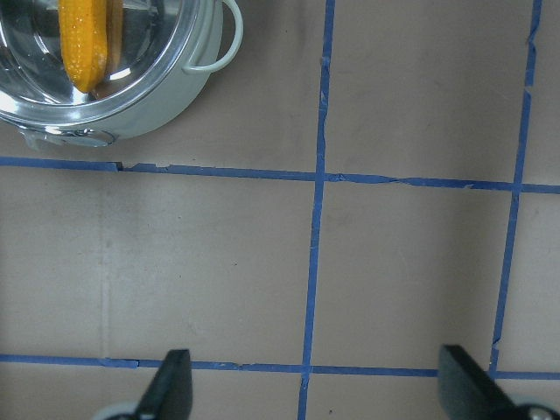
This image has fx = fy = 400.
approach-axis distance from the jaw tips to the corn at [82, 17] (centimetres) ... 22
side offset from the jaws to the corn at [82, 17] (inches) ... 8 left
